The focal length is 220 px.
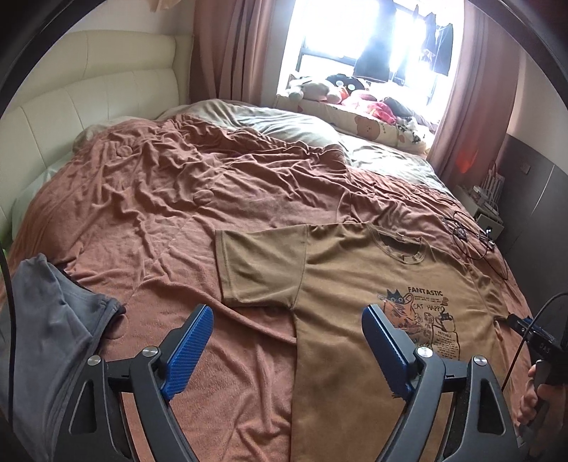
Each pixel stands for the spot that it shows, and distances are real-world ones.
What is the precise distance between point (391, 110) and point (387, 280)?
1.659 meters

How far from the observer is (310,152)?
0.812 m

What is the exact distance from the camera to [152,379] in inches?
2.40

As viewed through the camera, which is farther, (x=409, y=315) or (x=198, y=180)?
(x=198, y=180)

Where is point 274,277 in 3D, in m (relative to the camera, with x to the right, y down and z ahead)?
(-0.020, 0.057, 0.399)

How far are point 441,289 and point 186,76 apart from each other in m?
1.862

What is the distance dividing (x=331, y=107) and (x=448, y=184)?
1.169 meters

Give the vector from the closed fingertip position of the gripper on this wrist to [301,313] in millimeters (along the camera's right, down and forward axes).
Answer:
(27, 74, 213)

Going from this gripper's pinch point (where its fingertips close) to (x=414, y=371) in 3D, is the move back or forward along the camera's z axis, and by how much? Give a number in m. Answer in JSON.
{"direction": "back", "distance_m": 0.062}

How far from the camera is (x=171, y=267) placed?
37.0 centimetres

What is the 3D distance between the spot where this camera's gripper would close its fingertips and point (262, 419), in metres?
0.203

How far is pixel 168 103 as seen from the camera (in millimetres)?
1057

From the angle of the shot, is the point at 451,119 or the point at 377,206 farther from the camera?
the point at 451,119

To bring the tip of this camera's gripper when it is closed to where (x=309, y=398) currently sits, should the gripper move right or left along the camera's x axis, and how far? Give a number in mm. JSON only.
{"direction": "right", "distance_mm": 32}

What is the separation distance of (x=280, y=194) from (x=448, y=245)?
568 mm

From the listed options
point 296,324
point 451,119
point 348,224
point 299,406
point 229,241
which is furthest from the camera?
point 451,119

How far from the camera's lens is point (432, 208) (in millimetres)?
737

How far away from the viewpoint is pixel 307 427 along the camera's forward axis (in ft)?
0.673

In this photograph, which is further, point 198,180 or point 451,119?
point 451,119

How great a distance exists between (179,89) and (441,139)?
198.4 centimetres

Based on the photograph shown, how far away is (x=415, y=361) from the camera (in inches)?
2.85

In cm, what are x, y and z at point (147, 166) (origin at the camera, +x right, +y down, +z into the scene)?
(-40.3, -23.4, 51.8)

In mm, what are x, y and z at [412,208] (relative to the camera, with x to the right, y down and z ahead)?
(449, -134, 672)

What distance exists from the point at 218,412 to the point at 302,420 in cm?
10.8

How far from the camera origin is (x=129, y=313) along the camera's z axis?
0.278 meters

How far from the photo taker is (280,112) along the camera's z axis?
108.0 cm

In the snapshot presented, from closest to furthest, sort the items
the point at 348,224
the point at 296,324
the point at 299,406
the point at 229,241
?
1. the point at 299,406
2. the point at 296,324
3. the point at 229,241
4. the point at 348,224
